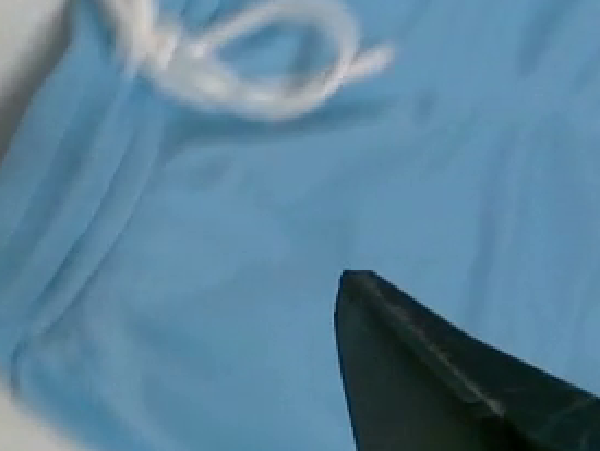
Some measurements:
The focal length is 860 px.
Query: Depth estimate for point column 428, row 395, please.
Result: Point column 428, row 395 lies at roughly 10.2cm from the camera.
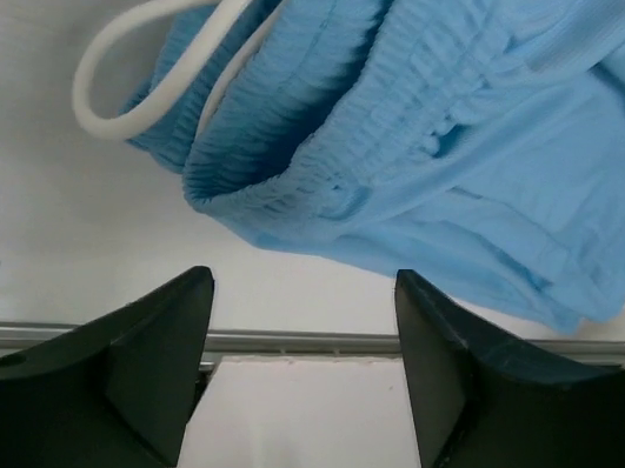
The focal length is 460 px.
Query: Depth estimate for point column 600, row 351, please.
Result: Point column 600, row 351 lies at roughly 59.4cm from the camera.
